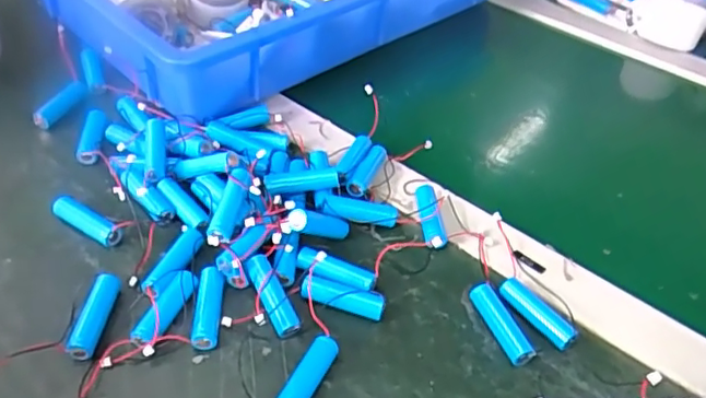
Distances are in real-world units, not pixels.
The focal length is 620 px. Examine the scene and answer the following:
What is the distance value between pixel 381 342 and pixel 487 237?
0.359ft

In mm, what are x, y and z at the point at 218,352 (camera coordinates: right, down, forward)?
(-75, 86, 347)

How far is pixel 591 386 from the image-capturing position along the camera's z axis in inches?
13.80

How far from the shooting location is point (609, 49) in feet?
2.146

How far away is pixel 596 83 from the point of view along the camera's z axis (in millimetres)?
678

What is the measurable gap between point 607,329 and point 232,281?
0.226m

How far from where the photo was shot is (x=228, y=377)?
33.6cm

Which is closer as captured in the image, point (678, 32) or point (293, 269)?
point (293, 269)

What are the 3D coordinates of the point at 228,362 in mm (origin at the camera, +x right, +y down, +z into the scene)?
(-69, 90, 343)

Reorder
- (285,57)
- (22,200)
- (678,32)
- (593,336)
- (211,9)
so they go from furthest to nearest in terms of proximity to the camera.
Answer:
(678,32) > (211,9) > (285,57) > (22,200) > (593,336)

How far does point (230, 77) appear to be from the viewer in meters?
0.457

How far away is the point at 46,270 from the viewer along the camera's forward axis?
1.237 ft

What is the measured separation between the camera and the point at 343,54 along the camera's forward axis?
0.549 meters

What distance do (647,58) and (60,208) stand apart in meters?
0.572

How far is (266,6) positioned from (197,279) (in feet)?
0.817

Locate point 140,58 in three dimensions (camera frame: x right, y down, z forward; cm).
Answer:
(-15.4, -10.2, 44.6)

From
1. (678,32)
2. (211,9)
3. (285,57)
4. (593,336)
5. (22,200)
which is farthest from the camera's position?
(678,32)

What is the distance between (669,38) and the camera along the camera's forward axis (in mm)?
631

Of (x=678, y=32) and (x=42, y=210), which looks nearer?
(x=42, y=210)

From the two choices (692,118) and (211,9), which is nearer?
(211,9)

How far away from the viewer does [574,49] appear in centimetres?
66.1

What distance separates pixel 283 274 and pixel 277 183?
0.242 feet

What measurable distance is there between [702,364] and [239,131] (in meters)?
0.334
